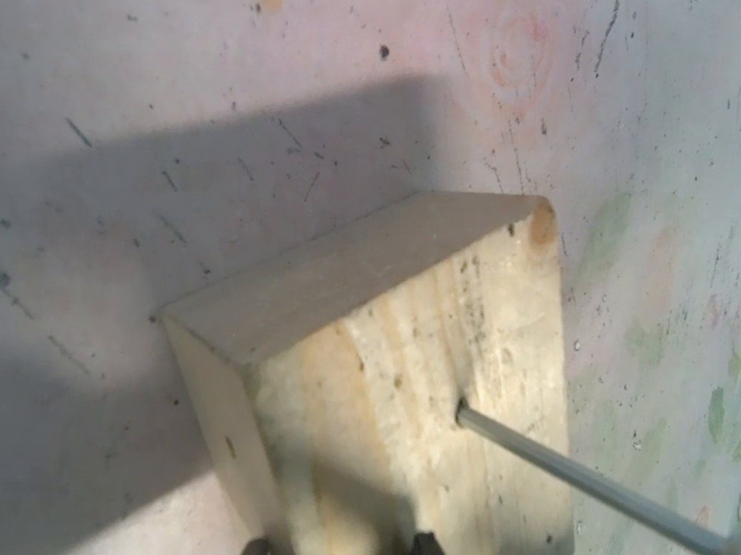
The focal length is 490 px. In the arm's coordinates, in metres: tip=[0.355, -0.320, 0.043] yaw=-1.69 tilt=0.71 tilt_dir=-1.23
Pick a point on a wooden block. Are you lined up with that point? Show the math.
Wooden block: at (333, 351)
Going straight down, the gripper lands at: (339, 544)
Error right in the picture ≈ -0.008 m
Error up in the picture ≈ 0.040 m
Picture right, in the arm's axes = (cos(yaw), sin(yaw)) = (cos(-1.69), sin(-1.69)) = (-0.119, -0.993)
Picture up, in the arm's axes = (-sin(yaw), cos(yaw)) = (0.993, -0.119)
Move = error right × picture right + error up × picture up = -0.008 × (-0.119, -0.993) + 0.040 × (0.993, -0.119) = (0.041, 0.003) m
New position = tip + move = (0.355, -0.320) + (0.041, 0.003) = (0.396, -0.317) m
Distance to move = √(0.041² + 0.003²) = 0.041 m
Lined up (within 0.02 m)? 0.041 ≥ 0.02, so no
